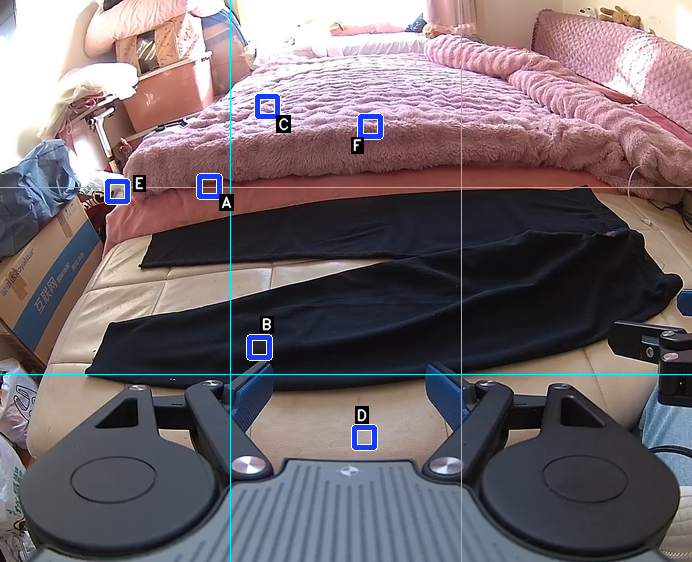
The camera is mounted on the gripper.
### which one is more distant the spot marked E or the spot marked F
the spot marked E

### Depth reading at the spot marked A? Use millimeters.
609 mm

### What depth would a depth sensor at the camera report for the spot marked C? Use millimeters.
972 mm

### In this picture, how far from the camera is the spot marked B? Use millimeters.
381 mm

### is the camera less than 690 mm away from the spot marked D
yes

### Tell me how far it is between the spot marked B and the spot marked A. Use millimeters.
385 mm

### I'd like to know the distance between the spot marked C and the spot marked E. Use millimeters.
834 mm

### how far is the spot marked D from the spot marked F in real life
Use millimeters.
557 mm

